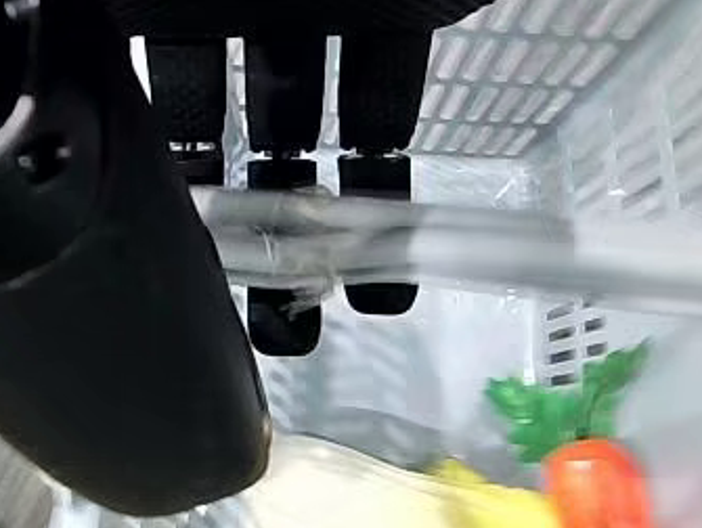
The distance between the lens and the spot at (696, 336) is 30.6cm.
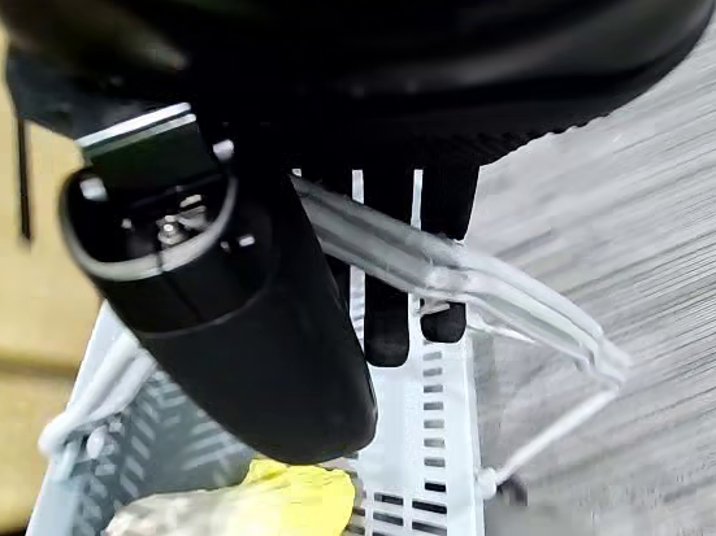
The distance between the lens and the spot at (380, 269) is 9.6cm.
